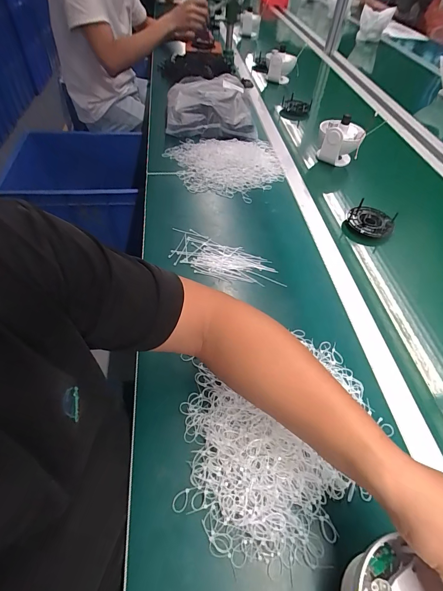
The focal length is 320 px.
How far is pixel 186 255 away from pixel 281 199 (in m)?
0.305

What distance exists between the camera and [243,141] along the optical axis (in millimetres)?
883

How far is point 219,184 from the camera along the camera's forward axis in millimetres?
765

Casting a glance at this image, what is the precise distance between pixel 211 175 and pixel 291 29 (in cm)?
165.9

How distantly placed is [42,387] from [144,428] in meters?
0.207

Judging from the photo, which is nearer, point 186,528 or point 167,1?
point 186,528

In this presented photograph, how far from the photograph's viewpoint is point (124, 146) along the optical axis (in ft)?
4.183

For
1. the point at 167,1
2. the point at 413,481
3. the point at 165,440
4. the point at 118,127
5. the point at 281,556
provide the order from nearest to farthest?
the point at 413,481 < the point at 281,556 < the point at 165,440 < the point at 118,127 < the point at 167,1

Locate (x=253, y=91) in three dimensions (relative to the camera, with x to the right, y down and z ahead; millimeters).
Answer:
(119, -746, 1167)

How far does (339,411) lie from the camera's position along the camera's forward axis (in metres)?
0.283

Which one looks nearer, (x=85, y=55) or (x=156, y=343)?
(x=156, y=343)

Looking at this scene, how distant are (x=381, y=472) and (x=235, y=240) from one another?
1.563 ft

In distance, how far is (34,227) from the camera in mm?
228

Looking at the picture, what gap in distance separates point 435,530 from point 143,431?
0.309 m

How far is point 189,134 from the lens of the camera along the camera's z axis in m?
0.901

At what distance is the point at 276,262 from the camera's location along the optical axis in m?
0.611

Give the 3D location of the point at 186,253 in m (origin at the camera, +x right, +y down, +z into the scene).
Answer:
(-0.066, -0.079, 0.608)

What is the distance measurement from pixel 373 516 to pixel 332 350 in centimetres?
21.0

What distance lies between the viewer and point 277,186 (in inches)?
31.13

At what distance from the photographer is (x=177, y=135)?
88.7 cm

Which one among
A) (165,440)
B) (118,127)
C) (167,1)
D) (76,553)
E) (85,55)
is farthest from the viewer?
(167,1)

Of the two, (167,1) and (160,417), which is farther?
(167,1)

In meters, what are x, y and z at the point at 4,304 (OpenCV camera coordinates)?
(-0.137, 0.006, 0.202)
